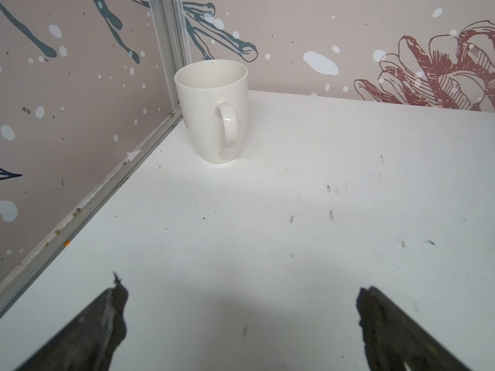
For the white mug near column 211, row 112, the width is 7.5 centimeters.
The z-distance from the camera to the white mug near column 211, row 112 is 26.0 centimeters.
